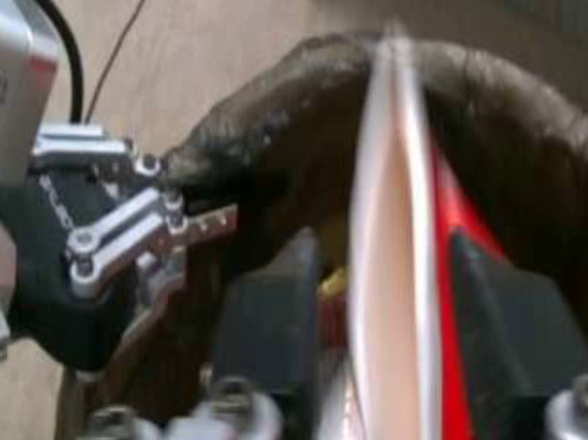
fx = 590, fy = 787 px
Of the spot at (x=135, y=82) and the spot at (x=577, y=56), the camera is farther from the spot at (x=135, y=82).
The scene depth at the spot at (x=136, y=20) is 1170 millimetres.
Between the spot at (x=136, y=20) and the spot at (x=577, y=56), the distance is 785 millimetres.
The spot at (x=139, y=83) is at a depth of 1063 millimetres.
Relative to the camera, the spot at (x=178, y=44) sits at a depth of 1082 millimetres.
